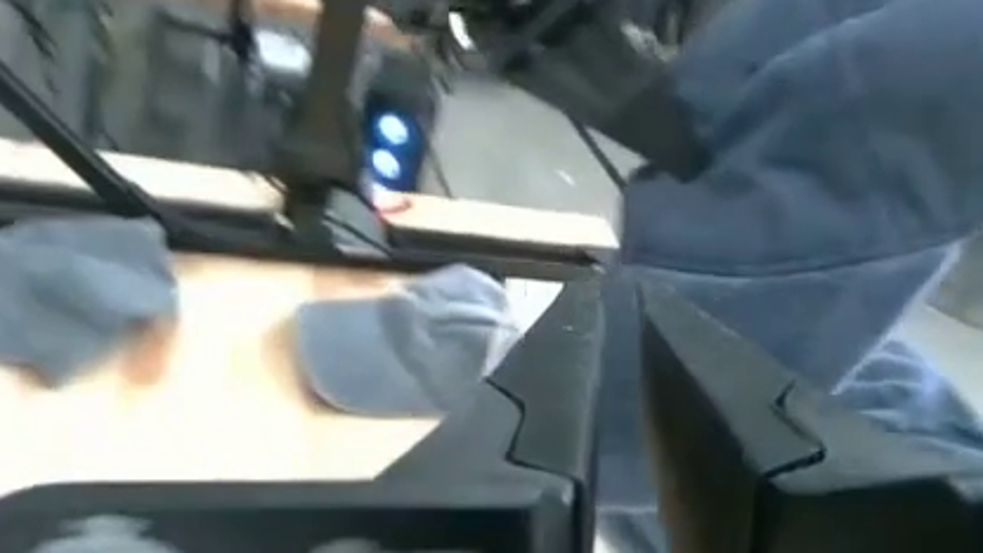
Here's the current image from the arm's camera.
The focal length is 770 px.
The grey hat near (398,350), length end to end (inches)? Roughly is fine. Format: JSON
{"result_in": 7}
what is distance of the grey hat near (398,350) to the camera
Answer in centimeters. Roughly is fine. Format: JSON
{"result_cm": 66}
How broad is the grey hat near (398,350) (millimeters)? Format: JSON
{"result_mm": 112}
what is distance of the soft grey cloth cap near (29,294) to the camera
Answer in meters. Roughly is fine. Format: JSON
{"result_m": 0.58}
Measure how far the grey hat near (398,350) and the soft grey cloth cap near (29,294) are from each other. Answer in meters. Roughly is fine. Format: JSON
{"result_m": 0.28}
